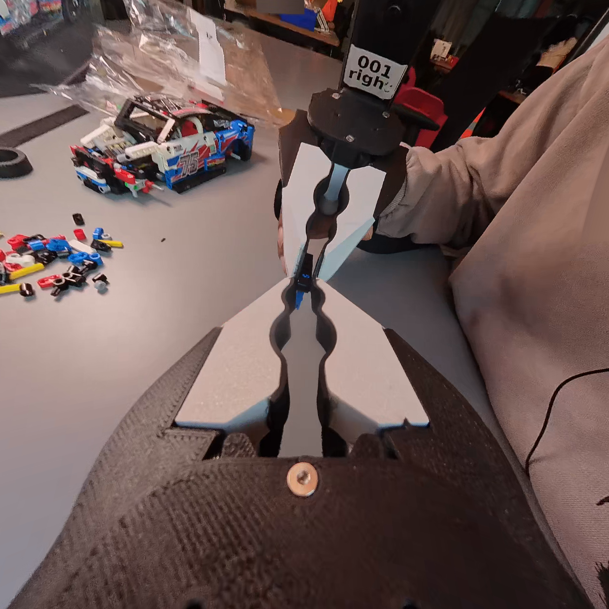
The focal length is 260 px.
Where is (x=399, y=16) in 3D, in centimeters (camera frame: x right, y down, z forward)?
(5.2, -15.9, 14.1)

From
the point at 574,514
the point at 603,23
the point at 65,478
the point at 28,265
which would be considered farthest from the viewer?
the point at 603,23

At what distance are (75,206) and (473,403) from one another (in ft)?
1.464

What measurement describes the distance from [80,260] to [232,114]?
12.96 inches

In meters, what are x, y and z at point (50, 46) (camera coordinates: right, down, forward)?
(-0.392, -0.399, 0.395)

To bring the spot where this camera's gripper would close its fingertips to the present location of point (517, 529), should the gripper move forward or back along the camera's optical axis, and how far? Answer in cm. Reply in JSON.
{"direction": "back", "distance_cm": 10.6}

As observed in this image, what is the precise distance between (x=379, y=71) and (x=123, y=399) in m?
0.282

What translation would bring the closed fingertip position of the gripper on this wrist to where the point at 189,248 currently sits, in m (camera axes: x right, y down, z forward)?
(-0.123, -0.045, 0.121)

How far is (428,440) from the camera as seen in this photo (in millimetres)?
61

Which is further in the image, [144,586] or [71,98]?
[71,98]

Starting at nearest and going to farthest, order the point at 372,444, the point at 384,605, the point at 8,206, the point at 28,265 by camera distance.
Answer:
1. the point at 384,605
2. the point at 372,444
3. the point at 28,265
4. the point at 8,206

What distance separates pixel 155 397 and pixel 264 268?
0.222 m

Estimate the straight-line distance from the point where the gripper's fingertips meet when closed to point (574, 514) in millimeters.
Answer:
231

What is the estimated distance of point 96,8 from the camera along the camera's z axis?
0.424 m

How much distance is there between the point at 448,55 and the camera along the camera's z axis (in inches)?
152.44

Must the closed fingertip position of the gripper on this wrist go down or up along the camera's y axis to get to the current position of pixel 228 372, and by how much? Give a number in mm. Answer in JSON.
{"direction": "down", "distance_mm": 35}

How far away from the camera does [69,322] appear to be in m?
0.194

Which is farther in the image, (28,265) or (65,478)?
(28,265)

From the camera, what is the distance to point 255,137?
50.5cm

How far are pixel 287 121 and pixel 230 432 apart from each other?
0.650 meters

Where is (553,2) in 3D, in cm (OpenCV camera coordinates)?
(377.3, -458.0, 386.9)

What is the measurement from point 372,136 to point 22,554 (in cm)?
30.8

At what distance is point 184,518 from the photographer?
0.045 metres

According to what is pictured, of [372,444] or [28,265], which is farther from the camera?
[28,265]

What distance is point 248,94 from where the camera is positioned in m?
0.456

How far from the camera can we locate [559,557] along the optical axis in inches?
6.79

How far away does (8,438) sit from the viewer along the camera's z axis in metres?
0.145
